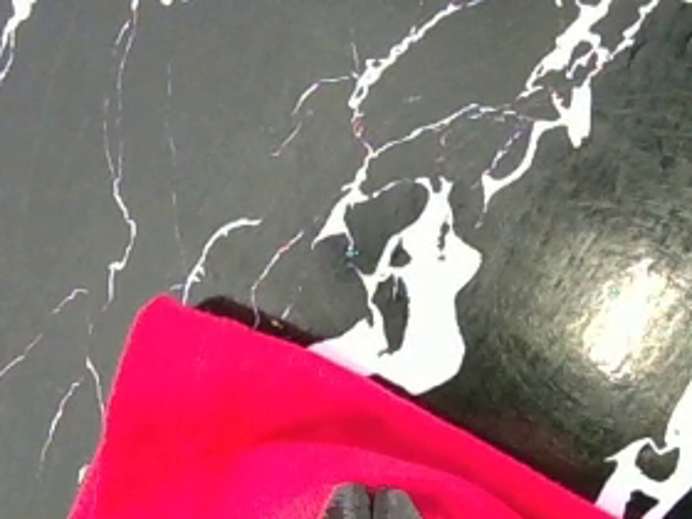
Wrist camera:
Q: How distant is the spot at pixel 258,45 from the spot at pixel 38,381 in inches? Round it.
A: 4 in
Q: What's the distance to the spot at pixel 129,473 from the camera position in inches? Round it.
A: 8 in
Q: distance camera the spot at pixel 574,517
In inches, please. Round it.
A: 6 in
